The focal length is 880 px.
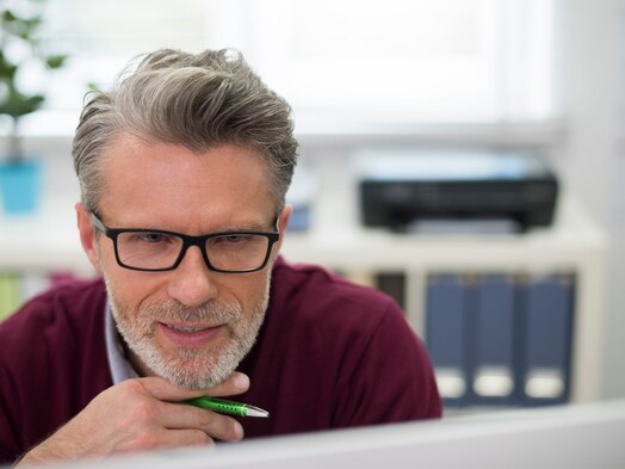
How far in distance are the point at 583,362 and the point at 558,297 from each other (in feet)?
0.63

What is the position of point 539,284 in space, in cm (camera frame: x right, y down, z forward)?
(60, 13, 234)

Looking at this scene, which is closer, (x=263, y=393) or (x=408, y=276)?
(x=263, y=393)

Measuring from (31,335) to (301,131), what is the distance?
1579 mm

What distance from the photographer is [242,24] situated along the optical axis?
2.81 metres

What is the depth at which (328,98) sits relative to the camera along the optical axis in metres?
2.86

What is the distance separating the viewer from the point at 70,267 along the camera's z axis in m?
2.34

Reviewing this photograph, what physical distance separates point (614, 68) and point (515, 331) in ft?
3.07

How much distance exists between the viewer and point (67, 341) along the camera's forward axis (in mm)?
1364

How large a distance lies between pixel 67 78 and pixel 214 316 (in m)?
1.87

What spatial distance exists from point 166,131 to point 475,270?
1.39 m

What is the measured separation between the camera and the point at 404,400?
133 cm

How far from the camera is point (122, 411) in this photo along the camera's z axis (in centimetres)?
115

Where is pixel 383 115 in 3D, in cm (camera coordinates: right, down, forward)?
(23, -39, 286)

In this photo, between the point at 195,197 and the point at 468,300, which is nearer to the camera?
the point at 195,197

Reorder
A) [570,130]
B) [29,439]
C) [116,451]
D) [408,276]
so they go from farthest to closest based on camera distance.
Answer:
[570,130] > [408,276] > [29,439] > [116,451]

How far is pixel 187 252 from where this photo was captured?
1.13 meters

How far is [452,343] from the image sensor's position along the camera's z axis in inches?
93.9

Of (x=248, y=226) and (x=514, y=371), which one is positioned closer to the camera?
(x=248, y=226)

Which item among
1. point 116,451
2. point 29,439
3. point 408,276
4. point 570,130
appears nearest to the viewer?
point 116,451

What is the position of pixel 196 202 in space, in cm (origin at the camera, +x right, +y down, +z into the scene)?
(-15, -4, 114)

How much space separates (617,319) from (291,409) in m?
1.89

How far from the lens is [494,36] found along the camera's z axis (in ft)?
9.22
